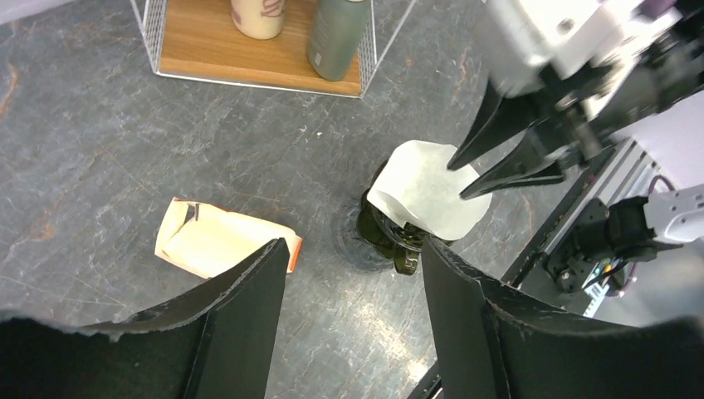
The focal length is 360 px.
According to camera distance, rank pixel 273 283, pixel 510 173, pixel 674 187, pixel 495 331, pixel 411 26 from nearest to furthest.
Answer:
pixel 495 331
pixel 273 283
pixel 510 173
pixel 411 26
pixel 674 187

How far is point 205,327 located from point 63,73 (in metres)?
0.56

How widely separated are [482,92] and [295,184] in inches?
15.88

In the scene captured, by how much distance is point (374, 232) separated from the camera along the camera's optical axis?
15.19 inches

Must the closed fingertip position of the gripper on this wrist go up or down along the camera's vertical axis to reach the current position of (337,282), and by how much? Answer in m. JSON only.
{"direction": "down", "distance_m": 0.091}

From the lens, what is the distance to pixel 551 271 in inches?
22.84

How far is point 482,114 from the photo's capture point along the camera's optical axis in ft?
0.84

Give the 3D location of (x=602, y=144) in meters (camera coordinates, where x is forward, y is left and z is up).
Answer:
(0.188, -0.129, 0.030)

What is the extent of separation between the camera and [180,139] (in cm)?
47.6

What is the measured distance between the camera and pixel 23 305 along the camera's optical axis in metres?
0.38

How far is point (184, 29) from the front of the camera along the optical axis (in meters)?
0.51

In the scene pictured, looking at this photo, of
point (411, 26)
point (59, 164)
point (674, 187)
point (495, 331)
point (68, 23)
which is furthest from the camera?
point (674, 187)

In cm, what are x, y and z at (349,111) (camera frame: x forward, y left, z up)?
(56.8, 1.2, 14.0)

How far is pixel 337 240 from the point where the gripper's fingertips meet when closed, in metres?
0.35

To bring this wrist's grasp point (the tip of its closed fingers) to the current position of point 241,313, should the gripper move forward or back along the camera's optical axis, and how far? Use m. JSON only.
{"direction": "back", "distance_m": 0.059}

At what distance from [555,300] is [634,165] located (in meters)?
0.38

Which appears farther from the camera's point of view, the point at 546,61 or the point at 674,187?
the point at 674,187

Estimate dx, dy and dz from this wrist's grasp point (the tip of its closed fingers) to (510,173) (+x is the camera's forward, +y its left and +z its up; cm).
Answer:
(9.7, -10.7, 3.7)

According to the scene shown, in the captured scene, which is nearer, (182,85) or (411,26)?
(182,85)

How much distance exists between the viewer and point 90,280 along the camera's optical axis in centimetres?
39.9

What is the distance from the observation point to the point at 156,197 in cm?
44.6

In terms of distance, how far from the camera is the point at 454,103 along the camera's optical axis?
25.21 inches

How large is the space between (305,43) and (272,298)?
0.53 metres

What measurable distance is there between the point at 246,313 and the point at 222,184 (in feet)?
1.35

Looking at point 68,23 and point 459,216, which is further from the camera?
point 68,23

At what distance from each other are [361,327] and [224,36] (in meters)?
0.46

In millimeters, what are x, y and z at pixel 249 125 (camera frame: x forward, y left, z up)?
(511, 154, 106)
